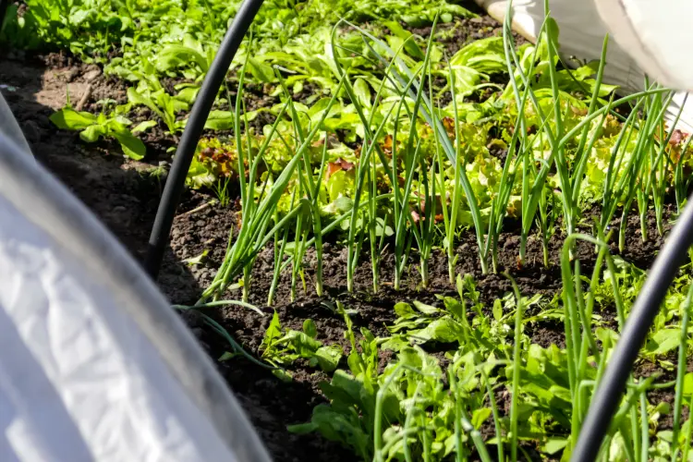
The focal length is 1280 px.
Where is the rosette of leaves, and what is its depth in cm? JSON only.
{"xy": [212, 163], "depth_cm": 212.6}
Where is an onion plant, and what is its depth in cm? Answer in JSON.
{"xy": [435, 124], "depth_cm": 169.9}
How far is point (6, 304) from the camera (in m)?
1.123
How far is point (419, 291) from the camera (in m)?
1.849
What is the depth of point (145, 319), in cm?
110.8
